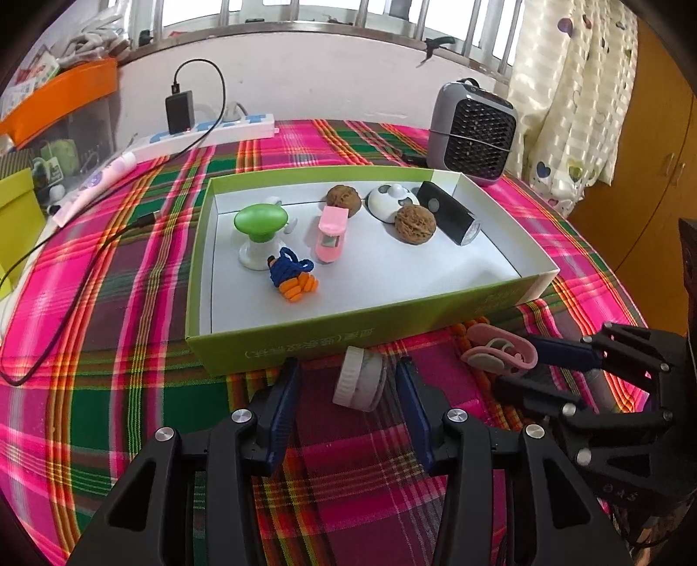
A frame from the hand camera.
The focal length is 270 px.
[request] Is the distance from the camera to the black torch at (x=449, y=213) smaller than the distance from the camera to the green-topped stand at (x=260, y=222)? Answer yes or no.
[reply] no
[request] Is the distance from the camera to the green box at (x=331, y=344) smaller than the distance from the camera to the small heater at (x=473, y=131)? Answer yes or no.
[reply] yes
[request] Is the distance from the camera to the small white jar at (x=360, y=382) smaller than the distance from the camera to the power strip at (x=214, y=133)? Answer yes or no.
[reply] yes
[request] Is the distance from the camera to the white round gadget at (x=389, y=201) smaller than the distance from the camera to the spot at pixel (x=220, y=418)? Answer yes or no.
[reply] no
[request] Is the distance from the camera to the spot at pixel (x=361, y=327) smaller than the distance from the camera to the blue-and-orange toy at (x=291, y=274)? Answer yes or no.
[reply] yes
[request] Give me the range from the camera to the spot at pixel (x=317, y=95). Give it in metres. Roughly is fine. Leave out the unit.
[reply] 0.44
